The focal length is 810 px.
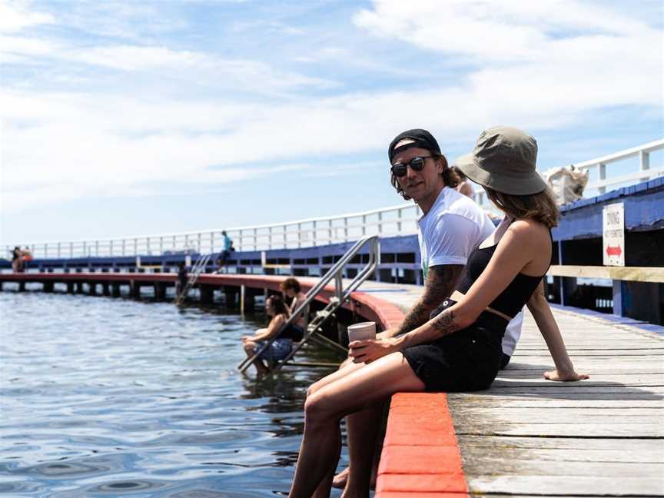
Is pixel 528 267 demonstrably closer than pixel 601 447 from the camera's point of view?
No

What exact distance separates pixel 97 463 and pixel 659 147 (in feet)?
22.3

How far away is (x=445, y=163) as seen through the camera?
410cm

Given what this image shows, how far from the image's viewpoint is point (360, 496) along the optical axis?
11.2 ft

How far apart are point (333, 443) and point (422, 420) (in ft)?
1.36

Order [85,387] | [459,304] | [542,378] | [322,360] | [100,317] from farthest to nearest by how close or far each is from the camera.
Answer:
[100,317], [322,360], [85,387], [542,378], [459,304]

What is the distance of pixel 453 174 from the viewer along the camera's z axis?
4090 millimetres

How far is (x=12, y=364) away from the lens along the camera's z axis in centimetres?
1236

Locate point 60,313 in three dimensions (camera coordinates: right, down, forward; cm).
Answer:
(-831, 199, 2477)

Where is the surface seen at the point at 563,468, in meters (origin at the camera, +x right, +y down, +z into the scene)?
(0.69, 0.66, 2.42)

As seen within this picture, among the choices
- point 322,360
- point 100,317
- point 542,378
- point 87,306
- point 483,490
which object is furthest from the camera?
point 87,306

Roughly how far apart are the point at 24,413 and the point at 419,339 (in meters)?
6.16

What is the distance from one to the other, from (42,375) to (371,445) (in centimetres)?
868

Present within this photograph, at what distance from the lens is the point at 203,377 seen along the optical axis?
10.5 metres

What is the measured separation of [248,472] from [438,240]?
2755mm

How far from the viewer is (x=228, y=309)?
982 inches

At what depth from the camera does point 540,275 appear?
3.39 meters

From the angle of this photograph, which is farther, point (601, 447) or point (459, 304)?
point (459, 304)

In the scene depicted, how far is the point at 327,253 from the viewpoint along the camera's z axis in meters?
24.0

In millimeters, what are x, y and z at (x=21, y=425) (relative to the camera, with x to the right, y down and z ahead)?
(-2920, 1661, 7621)

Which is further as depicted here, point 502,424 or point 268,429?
point 268,429

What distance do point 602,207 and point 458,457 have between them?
21.2ft

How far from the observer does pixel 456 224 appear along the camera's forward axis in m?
3.77
